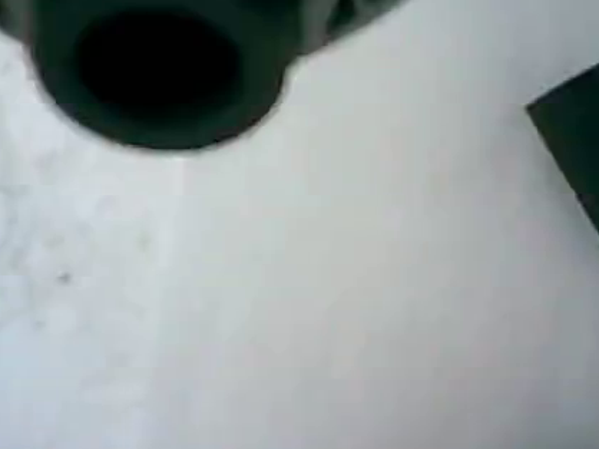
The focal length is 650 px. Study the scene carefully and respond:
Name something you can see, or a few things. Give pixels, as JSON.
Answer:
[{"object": "black sleeve", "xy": [158, 62]}]

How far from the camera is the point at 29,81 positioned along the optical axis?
0.301m

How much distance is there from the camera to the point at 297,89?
301 mm

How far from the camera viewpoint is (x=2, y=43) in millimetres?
301

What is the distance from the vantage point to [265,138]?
299mm
